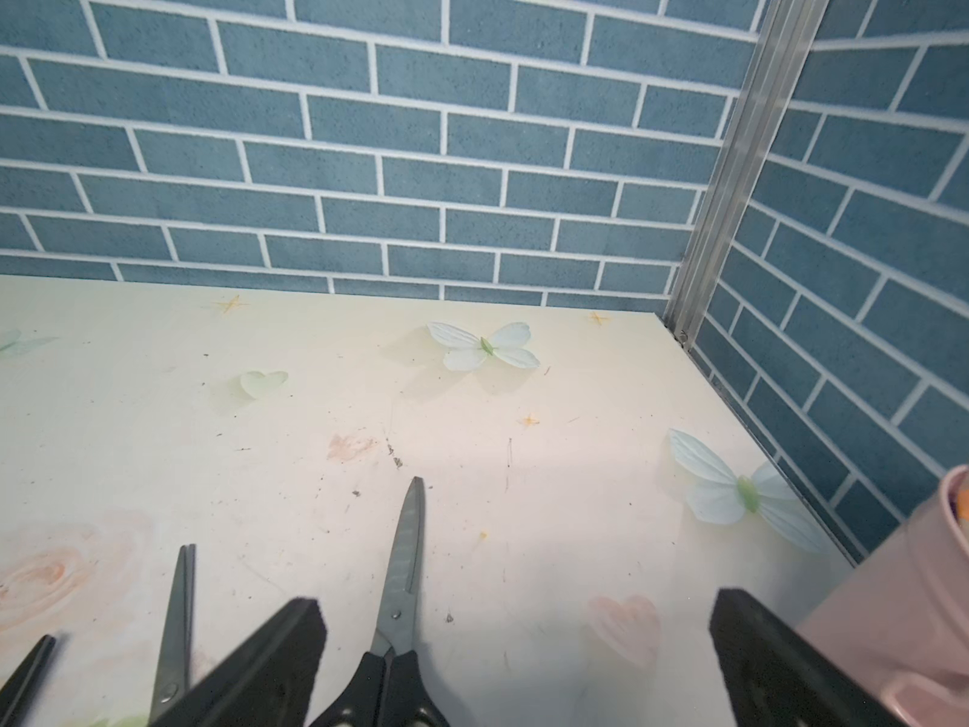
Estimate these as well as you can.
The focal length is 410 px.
Operator: What lateral offset do the fingertips have to make up to be aligned with the pink case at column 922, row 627? Reply in plain English.
Robot: Best guess: 13.2 cm to the right.
Operator: Depth reading at the pink case? Reply in plain English.
Robot: Depth: 12.9 cm.
Operator: Point the gripper at the scissors at column 386, row 698: going by the camera picture, up or down? Reply in plain English.
Robot: The answer is down.
Operator: Give the vertical distance between the gripper's pointing direction and the pink case in the hand-mounted camera view. Reply in plain English.
Robot: Moving 3.7 cm down aligns it.
